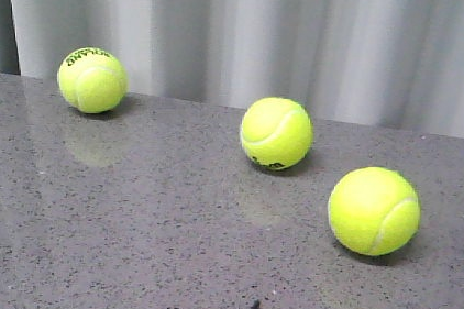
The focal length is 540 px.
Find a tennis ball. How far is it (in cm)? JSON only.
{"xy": [373, 203], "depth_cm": 38.4}
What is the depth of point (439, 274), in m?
0.407
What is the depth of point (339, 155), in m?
0.555
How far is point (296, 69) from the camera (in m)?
0.626
